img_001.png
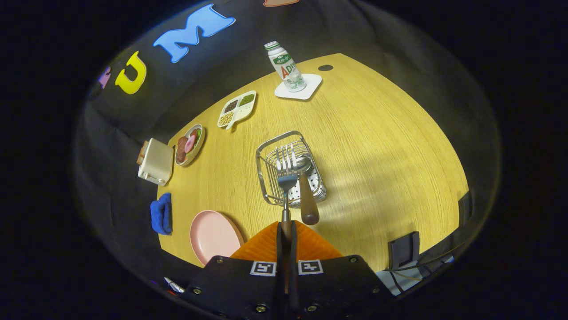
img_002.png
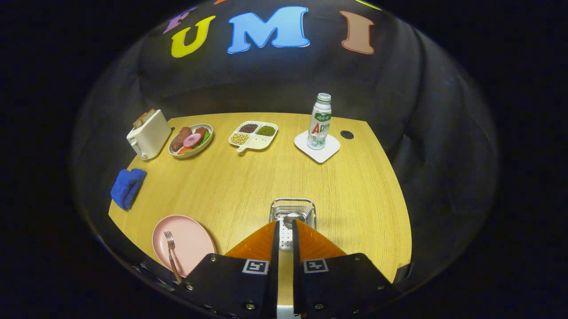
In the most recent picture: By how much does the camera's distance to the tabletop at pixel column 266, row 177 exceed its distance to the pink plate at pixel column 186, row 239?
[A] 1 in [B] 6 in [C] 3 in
[B]
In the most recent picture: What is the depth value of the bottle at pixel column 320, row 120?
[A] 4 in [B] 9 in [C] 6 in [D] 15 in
[D]
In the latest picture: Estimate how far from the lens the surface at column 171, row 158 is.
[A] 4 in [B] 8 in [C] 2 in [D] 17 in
[D]
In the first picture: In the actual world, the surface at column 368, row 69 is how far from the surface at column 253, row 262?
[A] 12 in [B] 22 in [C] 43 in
[B]
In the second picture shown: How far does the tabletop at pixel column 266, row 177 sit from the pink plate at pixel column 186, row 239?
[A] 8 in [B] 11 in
[B]
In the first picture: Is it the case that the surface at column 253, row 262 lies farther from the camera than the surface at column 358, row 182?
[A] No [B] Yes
[A]
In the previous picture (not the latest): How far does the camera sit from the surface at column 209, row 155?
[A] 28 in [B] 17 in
[B]
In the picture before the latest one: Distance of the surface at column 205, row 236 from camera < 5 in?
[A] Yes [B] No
[B]
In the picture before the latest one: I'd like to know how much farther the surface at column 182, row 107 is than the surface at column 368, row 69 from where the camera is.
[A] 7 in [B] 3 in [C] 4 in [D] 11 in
[D]
